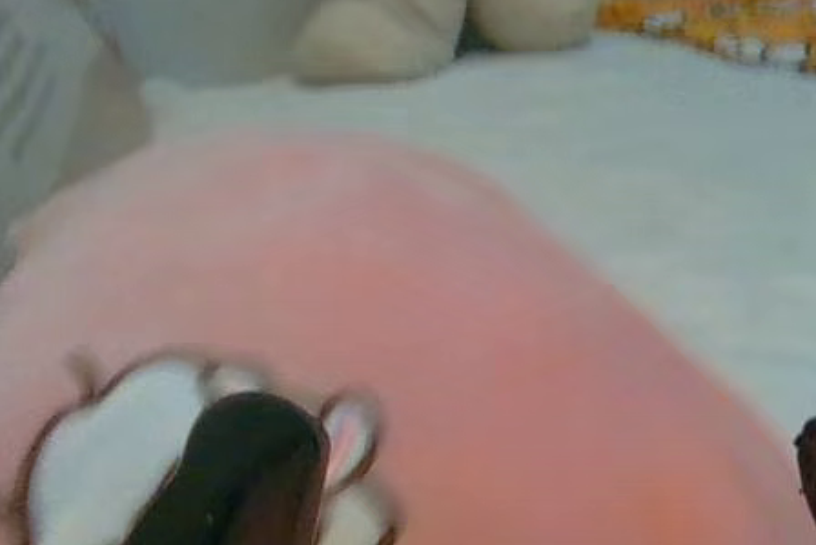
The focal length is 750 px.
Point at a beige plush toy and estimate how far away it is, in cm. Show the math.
Position in the image: (392, 24)
Opposite edges: (319, 9), (596, 9)
Apparent span = 596 - 319 = 277 px
Actual span ≈ 40.8 cm
Depth = focal length · actual span / apparent span = 750 · 40.8 / 277 = 110.5 cm
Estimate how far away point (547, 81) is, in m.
0.972
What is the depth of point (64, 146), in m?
0.647
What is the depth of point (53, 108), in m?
0.663
